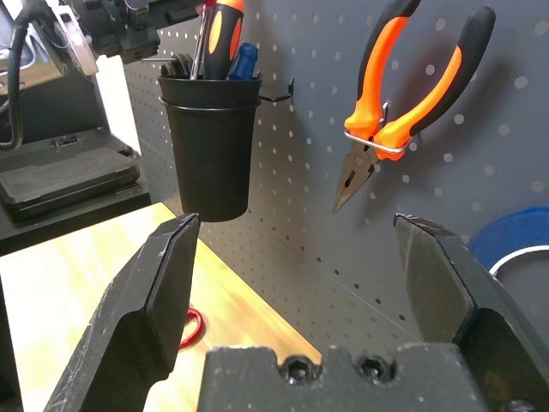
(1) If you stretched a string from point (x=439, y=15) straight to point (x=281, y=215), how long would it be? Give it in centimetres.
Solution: Best guess: 24.3 centimetres.
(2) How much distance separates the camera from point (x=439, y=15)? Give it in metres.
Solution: Looks like 0.193 metres.
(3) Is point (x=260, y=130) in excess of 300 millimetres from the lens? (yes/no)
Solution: Yes
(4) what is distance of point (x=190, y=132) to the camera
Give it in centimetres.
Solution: Point (x=190, y=132) sits about 26.4 centimetres away.
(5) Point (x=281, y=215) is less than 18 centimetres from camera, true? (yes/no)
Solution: No
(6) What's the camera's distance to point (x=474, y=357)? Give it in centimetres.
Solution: The camera is 8.1 centimetres from point (x=474, y=357).
